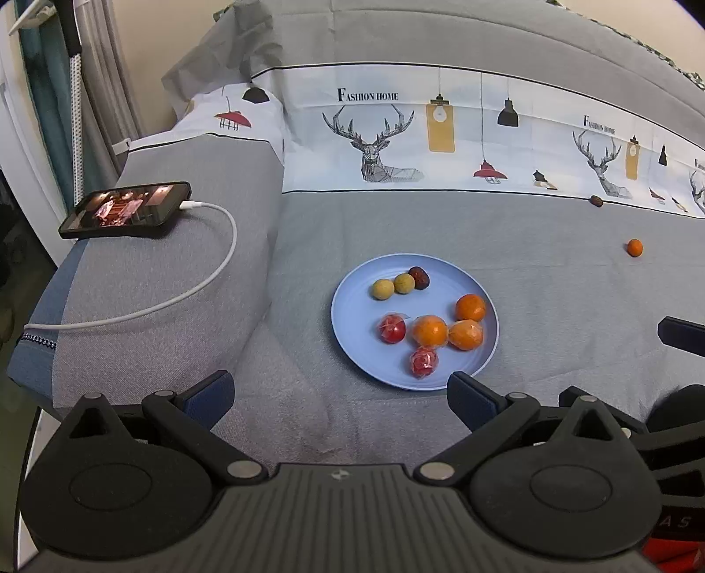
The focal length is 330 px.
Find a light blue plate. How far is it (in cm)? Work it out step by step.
Position in the image: (356, 313)
Opposite edges: (332, 299), (496, 344)
Size in pixels = sqrt((496 - 332)^2 + (344 - 299)^2) = 170 px
True size ≈ 19.8 cm
Distance from the camera = focal length * true size / size in pixels = 330 * 19.8 / 170 = 38.4 cm
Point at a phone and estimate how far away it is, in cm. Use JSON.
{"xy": [145, 210], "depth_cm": 27.4}
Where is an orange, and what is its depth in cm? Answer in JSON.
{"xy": [466, 335], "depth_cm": 34.2}
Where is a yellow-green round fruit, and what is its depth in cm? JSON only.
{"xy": [383, 289], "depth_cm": 40.0}
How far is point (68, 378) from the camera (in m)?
0.17
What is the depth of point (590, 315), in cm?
37.9
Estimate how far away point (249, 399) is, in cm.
27.3
